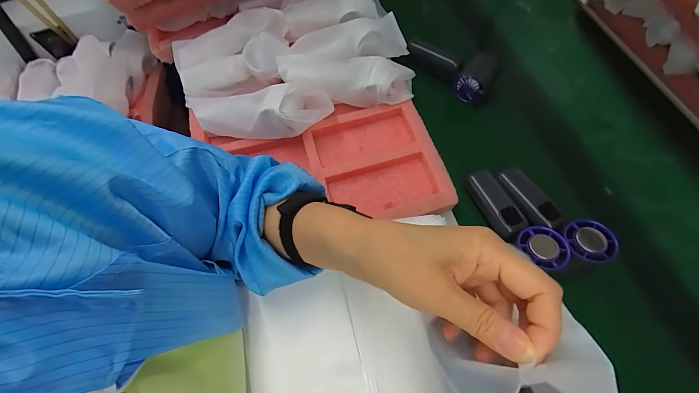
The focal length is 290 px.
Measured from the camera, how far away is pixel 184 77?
0.450 metres

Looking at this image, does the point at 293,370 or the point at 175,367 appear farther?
the point at 293,370

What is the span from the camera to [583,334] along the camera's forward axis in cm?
17.8

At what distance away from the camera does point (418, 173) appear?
1.348ft

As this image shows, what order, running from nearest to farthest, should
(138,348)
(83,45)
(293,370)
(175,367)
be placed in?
(138,348) → (175,367) → (293,370) → (83,45)

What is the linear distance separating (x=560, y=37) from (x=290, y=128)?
1.722 ft

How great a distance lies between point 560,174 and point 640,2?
0.983ft

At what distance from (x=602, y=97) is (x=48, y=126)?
2.390ft

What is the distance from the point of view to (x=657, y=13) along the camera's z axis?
0.462m

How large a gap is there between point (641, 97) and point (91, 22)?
1.047 meters

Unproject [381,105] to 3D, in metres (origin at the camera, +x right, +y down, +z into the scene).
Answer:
(0.049, -0.138, 0.445)

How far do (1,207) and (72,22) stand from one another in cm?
72.4

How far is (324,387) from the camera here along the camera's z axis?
11.91 inches

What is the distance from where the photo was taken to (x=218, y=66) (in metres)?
0.460

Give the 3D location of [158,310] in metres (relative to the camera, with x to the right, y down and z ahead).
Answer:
(-0.125, 0.075, 0.193)

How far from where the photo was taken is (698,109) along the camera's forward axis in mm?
441

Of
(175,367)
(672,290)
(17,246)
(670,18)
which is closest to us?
(17,246)

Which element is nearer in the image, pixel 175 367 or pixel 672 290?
pixel 175 367

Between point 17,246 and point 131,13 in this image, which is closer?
point 17,246

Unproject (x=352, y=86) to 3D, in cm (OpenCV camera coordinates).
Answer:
(0.5, -16.0, 42.6)

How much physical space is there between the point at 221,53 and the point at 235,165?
27.6cm

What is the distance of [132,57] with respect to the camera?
1.963 ft

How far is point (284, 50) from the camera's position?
0.436 m
